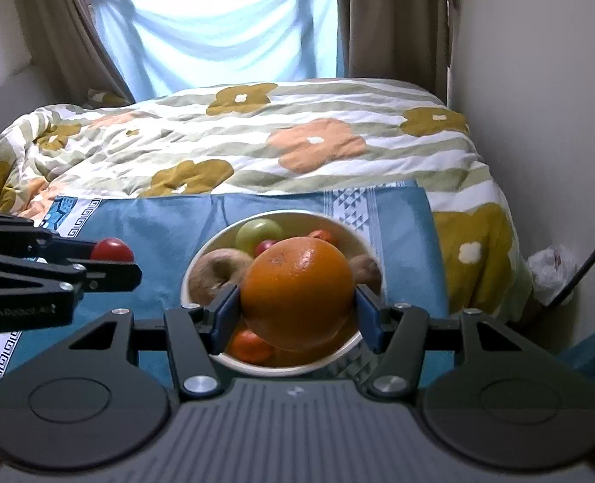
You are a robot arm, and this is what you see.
Operator: Estimate how far from the lens the red fruit @ (113, 250) is. Use centimeters.
Robot: ~17.9 centimeters
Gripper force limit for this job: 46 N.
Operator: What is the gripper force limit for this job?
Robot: The gripper force limit is 46 N.
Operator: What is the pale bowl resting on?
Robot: The pale bowl is resting on a blue cloth with patterned bands.
Operator: How far from the spot at (62, 166) is the flowered quilt @ (247, 144) in centimeters?
Robot: ~76.6 centimeters
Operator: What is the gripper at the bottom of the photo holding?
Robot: An orange, round fruit
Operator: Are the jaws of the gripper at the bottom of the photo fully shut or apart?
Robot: The jaws are apart, partly closed around an object.
Operator: Do you think the blue patterned cloth @ (151, 226) or the spot at (342, 303) is closer to the camera?
Robot: the spot at (342, 303)
